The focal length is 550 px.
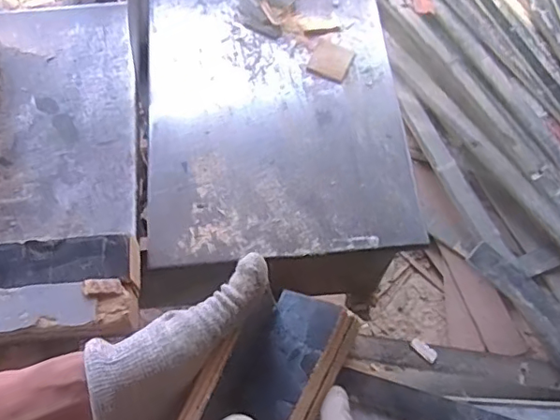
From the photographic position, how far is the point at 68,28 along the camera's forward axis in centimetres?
92.6

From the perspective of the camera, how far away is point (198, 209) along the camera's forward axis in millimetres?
785

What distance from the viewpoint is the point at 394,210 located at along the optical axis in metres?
0.771

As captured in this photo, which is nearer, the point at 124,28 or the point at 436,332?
the point at 124,28

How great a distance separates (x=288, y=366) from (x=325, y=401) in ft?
0.119

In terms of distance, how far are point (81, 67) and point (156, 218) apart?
1.019 ft

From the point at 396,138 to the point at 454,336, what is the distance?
0.781m

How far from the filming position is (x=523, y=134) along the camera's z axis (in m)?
1.519

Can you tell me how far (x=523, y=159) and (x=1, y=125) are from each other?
1255mm

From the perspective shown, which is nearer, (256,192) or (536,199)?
(256,192)

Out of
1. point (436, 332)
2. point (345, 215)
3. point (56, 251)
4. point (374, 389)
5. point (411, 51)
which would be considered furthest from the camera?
point (411, 51)

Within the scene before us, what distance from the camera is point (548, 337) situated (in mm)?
1225

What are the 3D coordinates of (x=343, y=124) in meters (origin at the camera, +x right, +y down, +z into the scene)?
(0.097, -0.131, 0.847)

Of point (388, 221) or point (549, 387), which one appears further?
point (549, 387)

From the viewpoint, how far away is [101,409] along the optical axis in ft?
1.067

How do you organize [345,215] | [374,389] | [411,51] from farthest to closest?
[411,51]
[374,389]
[345,215]

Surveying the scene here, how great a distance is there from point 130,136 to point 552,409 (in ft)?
3.392

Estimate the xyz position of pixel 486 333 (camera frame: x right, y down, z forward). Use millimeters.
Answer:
(525, 314, 1388)

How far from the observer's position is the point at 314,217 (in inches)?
30.40

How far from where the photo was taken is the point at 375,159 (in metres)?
0.813

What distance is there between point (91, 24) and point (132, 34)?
3.00 inches

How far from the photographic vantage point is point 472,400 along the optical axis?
1.188 m

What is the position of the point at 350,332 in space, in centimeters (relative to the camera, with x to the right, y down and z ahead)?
(5.2, 9.1, 40.1)
